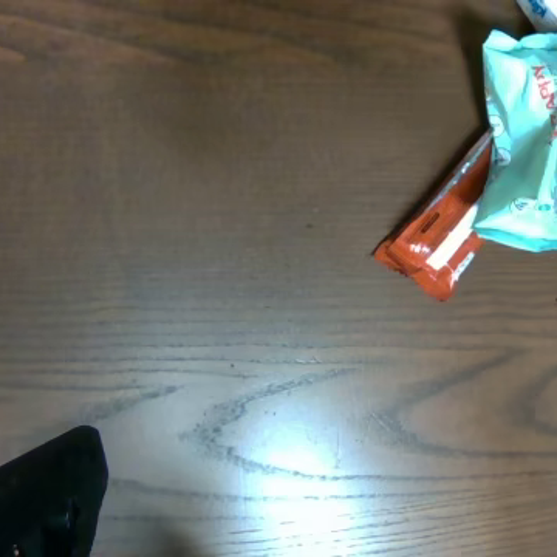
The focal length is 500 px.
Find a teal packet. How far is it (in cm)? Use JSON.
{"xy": [542, 68], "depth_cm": 26.2}
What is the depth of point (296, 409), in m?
0.309
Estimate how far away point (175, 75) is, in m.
0.272
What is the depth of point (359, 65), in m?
0.290
